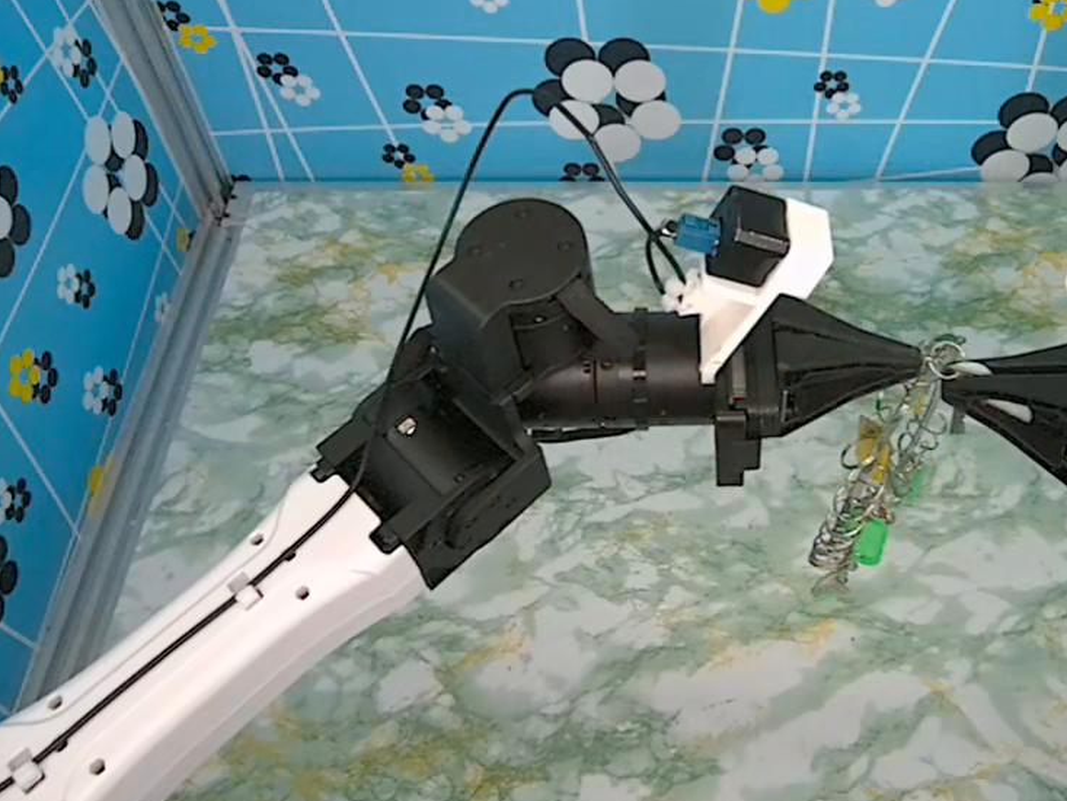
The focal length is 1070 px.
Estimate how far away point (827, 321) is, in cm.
51.0
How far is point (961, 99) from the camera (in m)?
1.174
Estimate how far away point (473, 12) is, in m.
1.090
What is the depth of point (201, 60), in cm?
111.6
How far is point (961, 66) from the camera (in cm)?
114.4
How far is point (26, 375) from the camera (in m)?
0.928
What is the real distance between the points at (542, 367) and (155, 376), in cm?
80.8
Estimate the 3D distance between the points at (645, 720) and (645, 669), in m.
0.041
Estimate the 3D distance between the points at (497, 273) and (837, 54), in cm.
76.4
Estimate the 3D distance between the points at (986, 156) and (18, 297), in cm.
99.3
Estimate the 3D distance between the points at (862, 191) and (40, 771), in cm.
98.8
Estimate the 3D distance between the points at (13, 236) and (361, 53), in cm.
38.6
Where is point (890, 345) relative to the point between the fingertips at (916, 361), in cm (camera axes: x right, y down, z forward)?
-1.5, -0.8, -0.9
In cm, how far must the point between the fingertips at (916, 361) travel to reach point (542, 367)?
18.3
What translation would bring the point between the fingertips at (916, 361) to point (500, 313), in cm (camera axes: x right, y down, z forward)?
-19.0, -2.6, -8.5
